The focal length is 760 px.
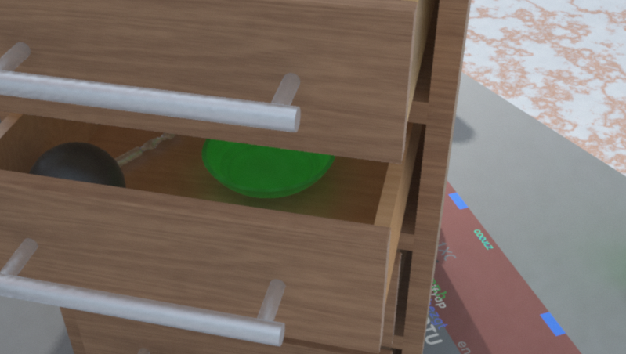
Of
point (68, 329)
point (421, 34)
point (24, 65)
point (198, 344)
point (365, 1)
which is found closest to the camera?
point (365, 1)

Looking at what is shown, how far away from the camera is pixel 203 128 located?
37.4 centimetres

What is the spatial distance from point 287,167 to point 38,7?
0.202m

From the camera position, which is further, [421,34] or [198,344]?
[198,344]

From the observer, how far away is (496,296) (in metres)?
0.698

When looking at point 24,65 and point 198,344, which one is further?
point 198,344

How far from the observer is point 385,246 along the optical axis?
13.54 inches

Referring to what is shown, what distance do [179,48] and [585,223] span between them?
0.557 meters

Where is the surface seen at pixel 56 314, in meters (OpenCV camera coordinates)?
(-0.231, 0.124, 0.684)

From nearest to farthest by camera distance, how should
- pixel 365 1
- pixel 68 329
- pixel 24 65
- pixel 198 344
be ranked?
pixel 365 1
pixel 24 65
pixel 198 344
pixel 68 329

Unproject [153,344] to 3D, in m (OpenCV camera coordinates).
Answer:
(-0.120, 0.126, 0.574)

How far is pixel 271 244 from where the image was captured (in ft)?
1.181

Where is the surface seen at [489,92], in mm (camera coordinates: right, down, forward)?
(225, -107, 971)

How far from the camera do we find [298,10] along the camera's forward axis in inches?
12.70

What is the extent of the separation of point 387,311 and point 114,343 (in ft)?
0.737

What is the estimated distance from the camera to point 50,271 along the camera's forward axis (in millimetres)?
411

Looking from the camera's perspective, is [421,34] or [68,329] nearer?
[421,34]

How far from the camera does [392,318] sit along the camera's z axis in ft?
1.630

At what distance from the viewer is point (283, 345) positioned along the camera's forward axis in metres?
0.540

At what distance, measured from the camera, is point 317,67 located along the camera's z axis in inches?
13.30

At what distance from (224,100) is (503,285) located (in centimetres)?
46.2

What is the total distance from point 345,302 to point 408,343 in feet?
0.555

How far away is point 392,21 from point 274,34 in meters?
0.053
